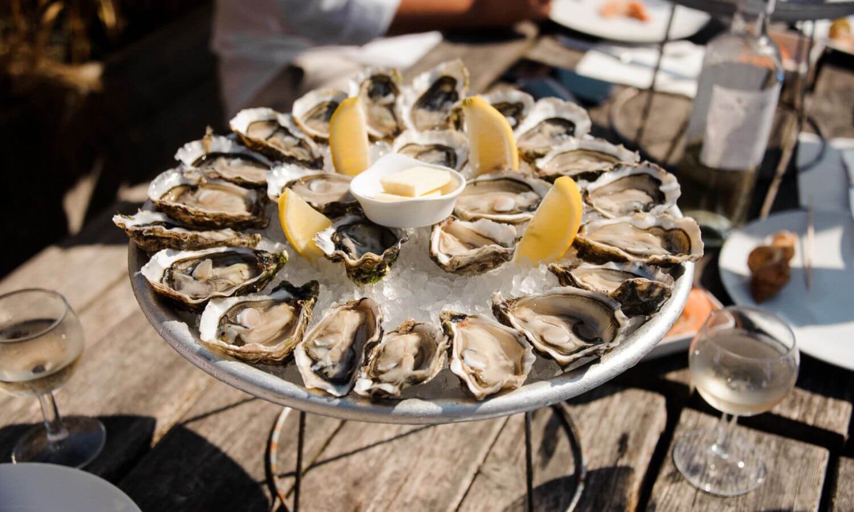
To pick up the wine glass located at column 734, row 389, how wide is it across?
1) 26.2 cm 2) 52.3 cm 3) 13.1 cm 4) 6.5 cm
Answer: 4
depth from camera for the round metal tray located at column 418, row 399
1) 61.7 cm 2) 27.4 cm 3) 41.2 cm
Answer: 1
Longest side of the raw oyster located at column 210, row 273 — how long?
1) 5.2 cm 2) 15.0 cm 3) 8.8 cm 4) 3.0 cm
Answer: 3
Distance of the oyster platter located at column 413, row 252 from the lens?
1) 72.3 cm 2) 112.9 cm
Answer: 1
Distance of the round metal tray located at column 418, row 399 relative to the raw oyster located at column 210, row 273?
1) 75.3 cm 2) 17.5 cm 3) 36.3 cm
Answer: 2
Hey, which is nearer the camera, the wine glass located at column 734, row 389 or the white napkin located at column 645, row 65?
1) the wine glass 2) the white napkin
Answer: 1
